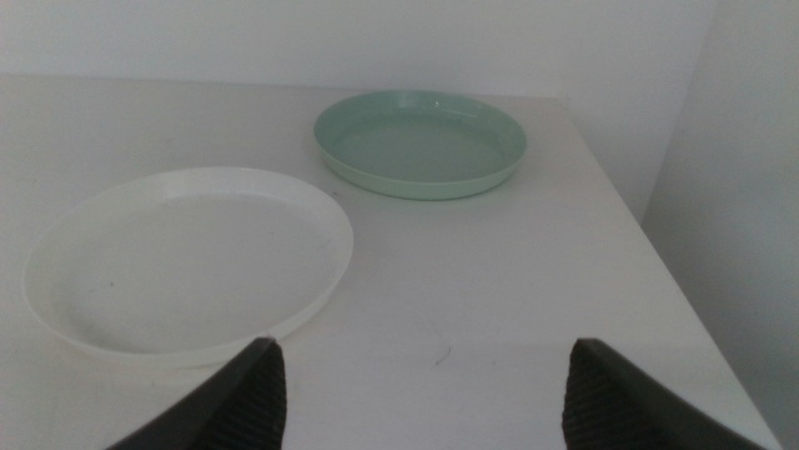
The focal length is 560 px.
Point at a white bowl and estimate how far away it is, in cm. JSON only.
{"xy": [189, 264], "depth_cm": 36.6}
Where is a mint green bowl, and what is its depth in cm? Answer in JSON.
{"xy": [421, 140], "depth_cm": 53.7}
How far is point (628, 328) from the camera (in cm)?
34.5
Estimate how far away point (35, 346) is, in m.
0.304
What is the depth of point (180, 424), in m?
0.080
